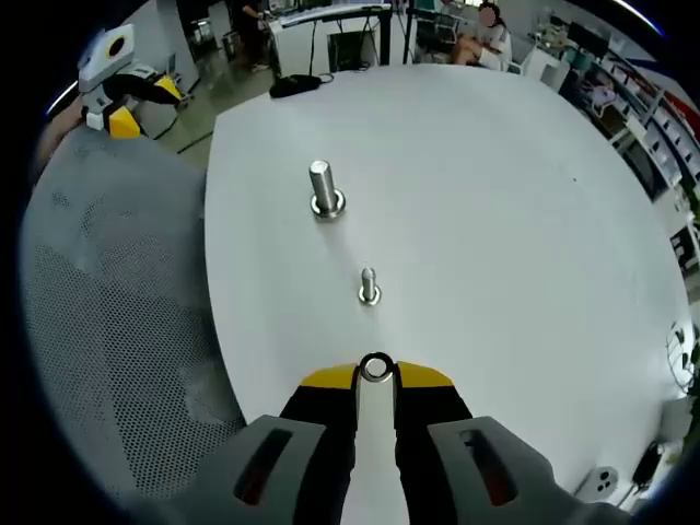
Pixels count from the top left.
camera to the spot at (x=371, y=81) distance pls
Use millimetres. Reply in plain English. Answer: In this image, the depth of the spot at (x=371, y=81) is roughly 396 millimetres.
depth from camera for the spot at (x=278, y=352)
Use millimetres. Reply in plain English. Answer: The distance from the camera to the spot at (x=278, y=352) is 194 millimetres.
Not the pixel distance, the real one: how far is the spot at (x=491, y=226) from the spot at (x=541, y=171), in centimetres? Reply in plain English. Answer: Measured in 3D, the distance from the spot at (x=491, y=226) to the spot at (x=541, y=171) is 20.1 centimetres.
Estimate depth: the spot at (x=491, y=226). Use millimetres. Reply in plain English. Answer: Relative to the camera, the spot at (x=491, y=226) sits at a depth of 244 millimetres.
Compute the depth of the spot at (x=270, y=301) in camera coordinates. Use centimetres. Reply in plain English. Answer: The spot at (x=270, y=301) appears at a camera distance of 21.3 centimetres.
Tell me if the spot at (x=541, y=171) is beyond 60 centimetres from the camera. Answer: Nope.
